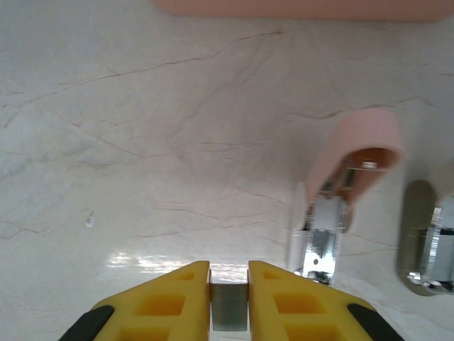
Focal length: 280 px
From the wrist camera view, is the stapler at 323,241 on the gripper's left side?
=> No
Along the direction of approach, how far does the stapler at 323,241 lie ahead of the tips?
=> About 0.046 metres.
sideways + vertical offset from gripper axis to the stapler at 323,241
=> Right by 0.050 metres, down by 0.024 metres.
